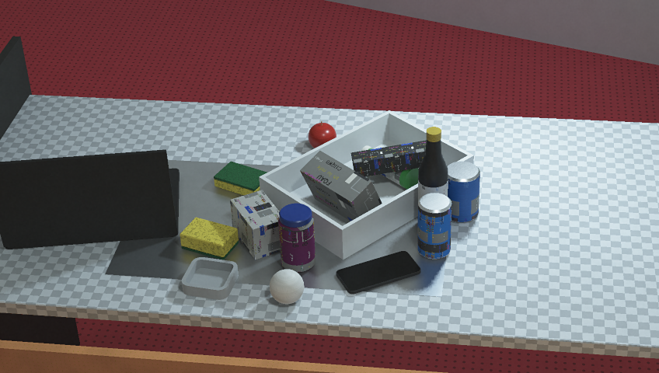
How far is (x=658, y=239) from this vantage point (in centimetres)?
257.5

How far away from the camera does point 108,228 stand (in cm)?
260.5

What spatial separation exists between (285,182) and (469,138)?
46.4 centimetres

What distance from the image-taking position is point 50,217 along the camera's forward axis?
101.18 inches

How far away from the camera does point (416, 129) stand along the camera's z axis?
2815 millimetres

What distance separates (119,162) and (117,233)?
18.9 cm

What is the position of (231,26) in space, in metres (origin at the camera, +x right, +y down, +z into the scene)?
(-0.401, -0.651, 5.187)

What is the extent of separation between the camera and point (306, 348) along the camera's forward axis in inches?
140.71

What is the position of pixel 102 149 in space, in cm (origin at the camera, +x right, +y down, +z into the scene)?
(-52.0, -8.5, 292.2)

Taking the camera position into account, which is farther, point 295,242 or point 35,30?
point 35,30

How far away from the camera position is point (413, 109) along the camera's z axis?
4.611m

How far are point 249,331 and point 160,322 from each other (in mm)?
1203

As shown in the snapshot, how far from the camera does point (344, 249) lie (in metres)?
2.543

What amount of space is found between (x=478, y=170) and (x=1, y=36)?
3115mm

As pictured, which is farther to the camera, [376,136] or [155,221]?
[376,136]

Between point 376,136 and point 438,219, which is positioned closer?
point 438,219

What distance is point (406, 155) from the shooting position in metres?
2.693
